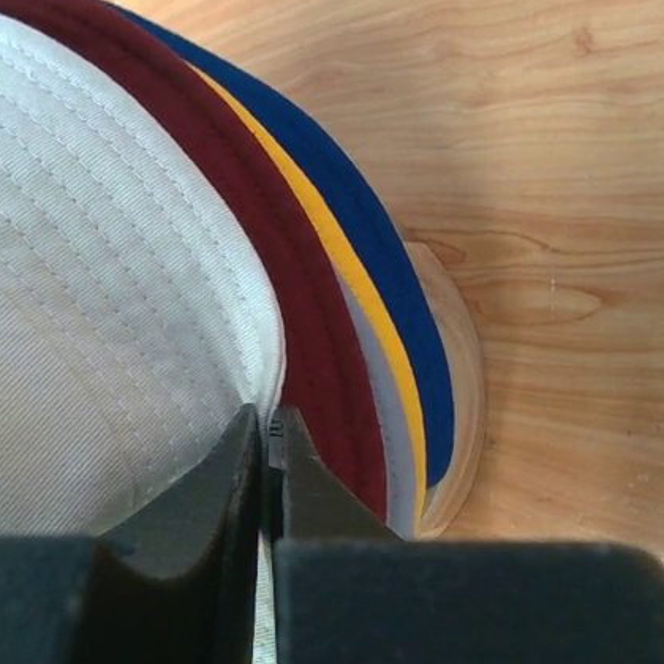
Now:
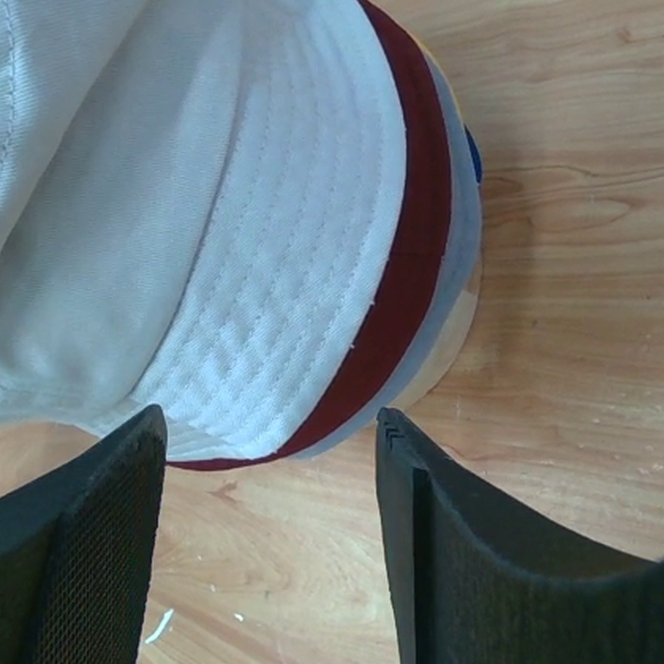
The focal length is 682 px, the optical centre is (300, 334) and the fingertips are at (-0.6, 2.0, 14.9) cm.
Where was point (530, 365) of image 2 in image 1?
[491, 496]
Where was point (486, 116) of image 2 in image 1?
[415, 151]
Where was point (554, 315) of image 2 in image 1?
[514, 436]
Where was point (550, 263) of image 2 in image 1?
[506, 366]
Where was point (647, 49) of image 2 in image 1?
[617, 65]
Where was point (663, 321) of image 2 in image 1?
[649, 468]
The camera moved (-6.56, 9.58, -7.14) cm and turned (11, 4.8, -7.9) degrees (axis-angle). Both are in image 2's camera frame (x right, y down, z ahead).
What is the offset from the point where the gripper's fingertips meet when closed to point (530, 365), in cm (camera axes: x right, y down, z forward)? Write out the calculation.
In image 1: (491, 496)
Lens distortion: small
With the camera's turn undone = (491, 496) rotated by (-11, -4.8, 7.9) degrees = (407, 661)
Disparity in y = 661 - 365 = 296 px
Pixels from centre = 661 - 334 = 327 px
Depth = (focal length · move down - pixels from centre · move ahead) / disparity = (682 · 9.58 - 327 · (-7.14)) / 296 = (6533.56 - (-2334.78)) / 296 = 8868.34 / 296 = 30.0 cm
Right of the camera = (x - centre x) · depth / focal length = (530 - 300) · 30.0 / 682 = 10.1 cm
Down from the camera = (y - centre y) · depth / focal length = (365 - 334) · 30.0 / 682 = 1.4 cm
Offset = (right, down, depth) - fingertips = (10.1, 1.4, 30.0) - (-0.6, 2.0, 14.9) = (10.7, -0.6, 15.1) cm
Would the fingertips close on that exact spot? no
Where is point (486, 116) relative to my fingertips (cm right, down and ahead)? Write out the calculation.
In image 1: (415, 151)
Lens distortion: small
With the camera's turn undone = (415, 151) rotated by (-11, -4.8, 7.9) degrees = (369, 300)
Disparity in y = 300 - 116 = 184 px
Pixels from centre = 300 - 334 = -34 px
Depth = (focal length · move down - pixels from centre · move ahead) / disparity = (682 · 9.58 - (-34) · (-7.14)) / 184 = (6533.56 - 242.76) / 184 = 6290.8 / 184 = 34.2 cm
Right of the camera = (x - centre x) · depth / focal length = (486 - 300) · 34.2 / 682 = 9.3 cm
Down from the camera = (y - centre y) · depth / focal length = (116 - 334) · 34.2 / 682 = -10.9 cm
Offset = (right, down, depth) - fingertips = (9.3, -10.9, 34.2) - (-0.6, 2.0, 14.9) = (9.9, -12.9, 19.3) cm
Would the fingertips close on that exact spot? no
